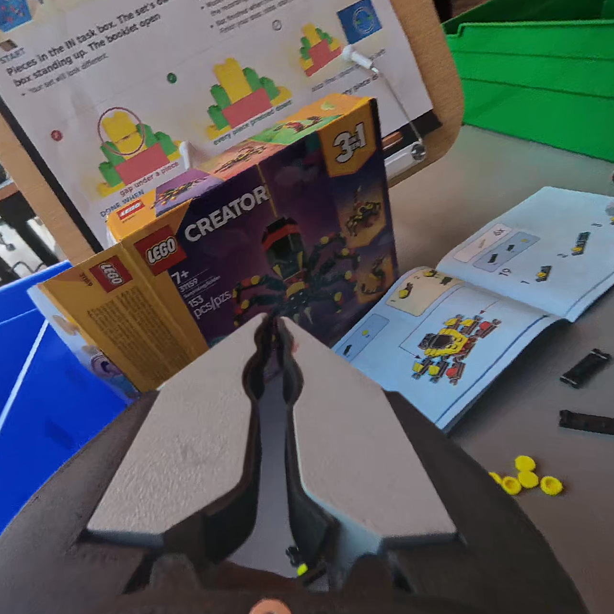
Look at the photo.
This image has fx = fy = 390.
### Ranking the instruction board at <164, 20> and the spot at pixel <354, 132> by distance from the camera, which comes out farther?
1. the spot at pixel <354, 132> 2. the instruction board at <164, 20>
2

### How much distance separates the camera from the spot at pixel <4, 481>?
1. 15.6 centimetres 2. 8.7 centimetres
1

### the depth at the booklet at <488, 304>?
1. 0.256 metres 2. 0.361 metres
1

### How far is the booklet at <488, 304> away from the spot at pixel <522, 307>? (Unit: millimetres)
19 millimetres

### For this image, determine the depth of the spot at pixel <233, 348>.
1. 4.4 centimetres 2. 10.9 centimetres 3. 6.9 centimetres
2

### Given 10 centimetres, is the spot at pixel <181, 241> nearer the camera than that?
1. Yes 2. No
2

